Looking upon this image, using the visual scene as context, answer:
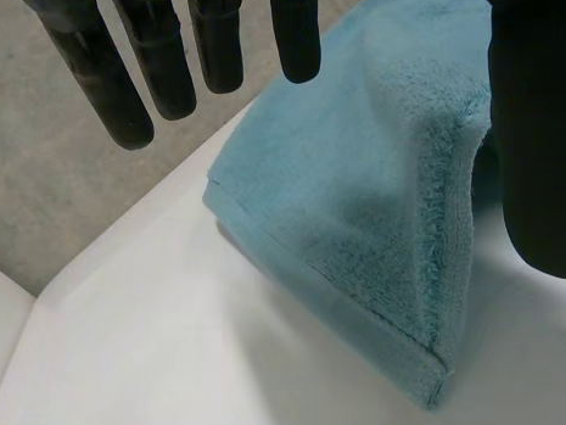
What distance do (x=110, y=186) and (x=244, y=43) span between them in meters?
0.257

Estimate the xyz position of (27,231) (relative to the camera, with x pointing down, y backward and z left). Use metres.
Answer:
(0.025, -0.613, 0.323)

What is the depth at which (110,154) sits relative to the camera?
619mm

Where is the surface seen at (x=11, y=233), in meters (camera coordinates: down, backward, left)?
(0.026, -0.608, 0.340)

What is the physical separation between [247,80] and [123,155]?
0.623 feet

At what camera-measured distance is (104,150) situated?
0.615m

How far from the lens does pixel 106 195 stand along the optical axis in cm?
63.0

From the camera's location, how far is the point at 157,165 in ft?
2.096

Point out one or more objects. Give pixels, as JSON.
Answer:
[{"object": "table", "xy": [155, 400]}]

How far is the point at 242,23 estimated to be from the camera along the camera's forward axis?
2.054 ft

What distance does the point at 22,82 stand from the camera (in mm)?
570

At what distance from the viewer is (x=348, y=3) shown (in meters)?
0.657

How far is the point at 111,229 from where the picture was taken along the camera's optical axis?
2.022 feet
